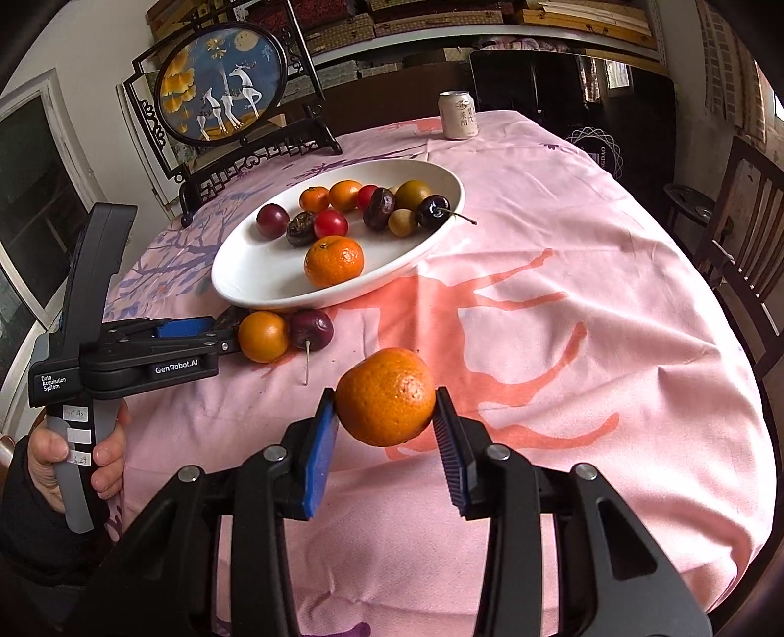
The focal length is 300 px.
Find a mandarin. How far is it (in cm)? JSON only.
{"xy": [334, 260], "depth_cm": 20.6}
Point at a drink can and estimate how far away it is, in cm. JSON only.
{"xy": [458, 115], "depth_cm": 42.9}
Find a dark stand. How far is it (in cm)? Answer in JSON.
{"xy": [223, 93], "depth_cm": 43.9}
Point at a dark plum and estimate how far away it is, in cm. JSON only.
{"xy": [310, 330], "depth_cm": 19.2}
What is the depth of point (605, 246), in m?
0.195
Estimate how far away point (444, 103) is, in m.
0.424
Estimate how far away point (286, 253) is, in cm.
29.5
